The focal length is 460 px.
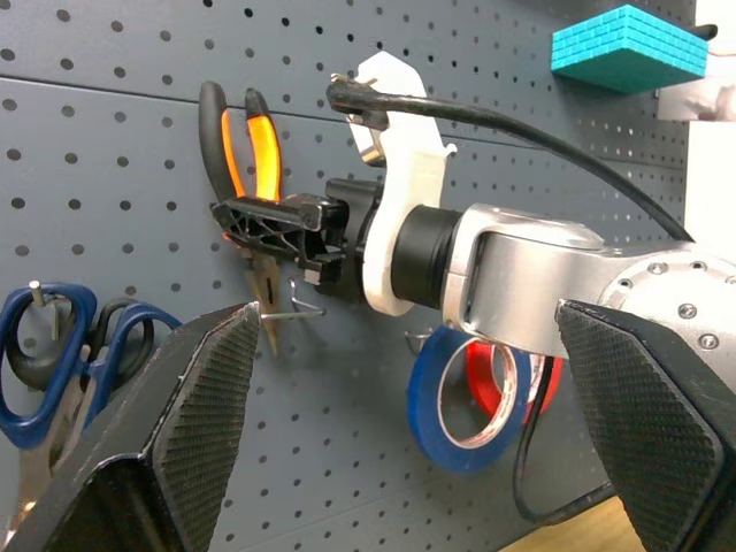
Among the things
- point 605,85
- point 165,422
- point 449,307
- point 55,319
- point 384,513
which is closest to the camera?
point 165,422

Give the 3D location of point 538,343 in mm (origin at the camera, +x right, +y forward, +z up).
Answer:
(70, 185, -26)

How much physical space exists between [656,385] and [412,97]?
0.434 feet

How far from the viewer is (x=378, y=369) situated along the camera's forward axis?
360mm

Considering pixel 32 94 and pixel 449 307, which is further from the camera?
pixel 32 94

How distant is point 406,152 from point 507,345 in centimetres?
9.9

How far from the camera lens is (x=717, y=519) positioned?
2.38 inches

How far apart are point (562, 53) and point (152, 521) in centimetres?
50.6

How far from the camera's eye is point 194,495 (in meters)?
0.069

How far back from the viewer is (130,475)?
0.191 feet

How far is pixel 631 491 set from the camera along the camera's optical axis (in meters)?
0.077

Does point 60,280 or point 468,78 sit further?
point 468,78

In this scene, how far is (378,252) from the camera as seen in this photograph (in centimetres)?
21.8

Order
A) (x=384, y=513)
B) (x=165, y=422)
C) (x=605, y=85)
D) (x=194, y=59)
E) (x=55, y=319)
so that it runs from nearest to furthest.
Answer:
(x=165, y=422) → (x=55, y=319) → (x=194, y=59) → (x=384, y=513) → (x=605, y=85)

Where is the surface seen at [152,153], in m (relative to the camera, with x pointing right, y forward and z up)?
(-0.126, 0.267, 0.075)

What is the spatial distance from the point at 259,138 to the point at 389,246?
121 millimetres

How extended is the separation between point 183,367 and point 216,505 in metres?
0.025

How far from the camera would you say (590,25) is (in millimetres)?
415

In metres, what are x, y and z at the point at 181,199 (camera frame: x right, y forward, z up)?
(-0.113, 0.277, 0.049)

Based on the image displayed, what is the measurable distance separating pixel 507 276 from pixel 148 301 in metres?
0.207

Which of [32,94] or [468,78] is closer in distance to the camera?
[32,94]

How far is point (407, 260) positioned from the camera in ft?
0.703

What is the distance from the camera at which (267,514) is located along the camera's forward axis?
325 millimetres
